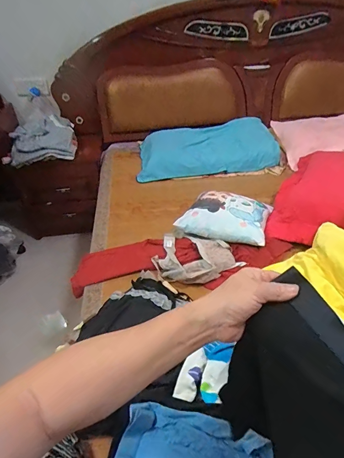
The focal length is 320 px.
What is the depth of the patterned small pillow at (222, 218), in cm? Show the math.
Edges: (173, 223), (264, 243)
Actual span: about 33.6 cm
Span in the image = sqrt((264 - 173)^2 + (243 - 223)^2) = 93 px
Distance from the camera = focal length * actual span / span in the image = 320 * 33.6 / 93 = 115.6 cm
